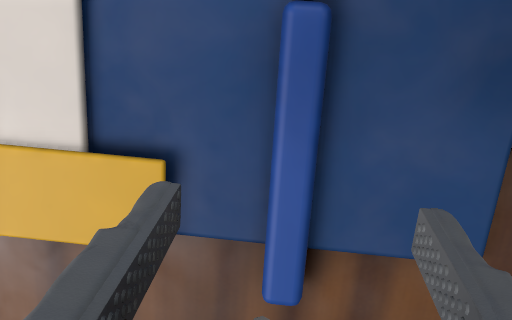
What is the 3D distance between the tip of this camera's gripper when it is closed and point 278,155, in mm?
57

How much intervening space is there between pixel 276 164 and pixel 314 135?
22 mm

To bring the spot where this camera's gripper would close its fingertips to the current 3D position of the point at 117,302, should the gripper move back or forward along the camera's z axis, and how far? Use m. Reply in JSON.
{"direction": "back", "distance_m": 0.061}

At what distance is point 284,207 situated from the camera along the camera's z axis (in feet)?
0.745

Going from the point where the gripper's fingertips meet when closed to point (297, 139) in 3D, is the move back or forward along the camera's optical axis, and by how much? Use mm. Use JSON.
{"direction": "forward", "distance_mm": 49}

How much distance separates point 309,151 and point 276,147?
0.59 inches

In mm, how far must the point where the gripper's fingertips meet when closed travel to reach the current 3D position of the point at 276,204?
60

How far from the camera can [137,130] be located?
232 millimetres

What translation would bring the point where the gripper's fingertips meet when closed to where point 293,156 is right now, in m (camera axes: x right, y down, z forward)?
(0.003, -0.021, 0.051)

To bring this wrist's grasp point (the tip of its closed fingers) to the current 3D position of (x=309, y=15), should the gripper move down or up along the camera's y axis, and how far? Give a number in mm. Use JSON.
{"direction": "up", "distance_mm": 79}

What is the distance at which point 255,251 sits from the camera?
258 mm

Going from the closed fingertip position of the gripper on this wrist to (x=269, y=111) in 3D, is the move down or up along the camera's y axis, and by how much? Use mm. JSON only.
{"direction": "up", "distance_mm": 42}

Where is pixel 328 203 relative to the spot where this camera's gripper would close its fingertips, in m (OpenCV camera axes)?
(0.022, 0.002, 0.069)

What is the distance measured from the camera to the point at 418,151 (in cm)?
22.4

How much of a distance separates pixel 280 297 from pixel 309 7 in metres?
0.141

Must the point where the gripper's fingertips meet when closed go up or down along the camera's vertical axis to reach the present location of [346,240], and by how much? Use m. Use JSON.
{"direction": "down", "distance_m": 0.021}

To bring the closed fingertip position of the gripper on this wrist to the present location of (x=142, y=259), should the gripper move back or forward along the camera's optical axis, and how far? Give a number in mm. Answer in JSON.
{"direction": "back", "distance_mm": 44}

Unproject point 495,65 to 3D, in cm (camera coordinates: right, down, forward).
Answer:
(10.4, -4.1, 20.9)

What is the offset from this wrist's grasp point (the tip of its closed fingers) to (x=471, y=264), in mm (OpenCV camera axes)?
(43, 8, -41)

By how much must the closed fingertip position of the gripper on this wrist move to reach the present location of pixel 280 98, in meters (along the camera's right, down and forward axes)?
(-0.003, -0.047, 0.045)
